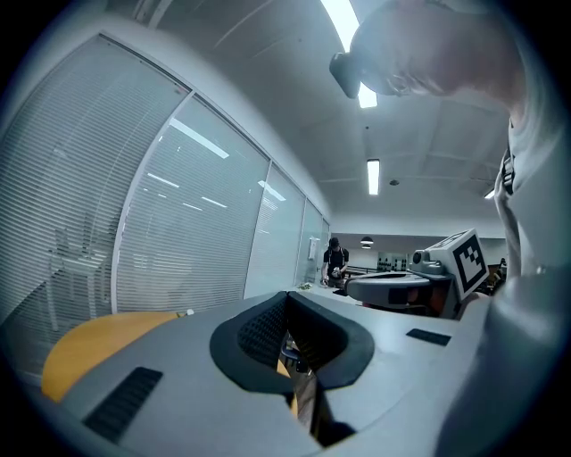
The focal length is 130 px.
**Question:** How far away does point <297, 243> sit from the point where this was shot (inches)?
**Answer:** 92.8 in

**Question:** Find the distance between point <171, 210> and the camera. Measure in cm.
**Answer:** 78.6 cm

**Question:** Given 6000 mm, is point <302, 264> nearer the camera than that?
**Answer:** Yes

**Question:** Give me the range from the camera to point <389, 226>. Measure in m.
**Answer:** 3.534 m

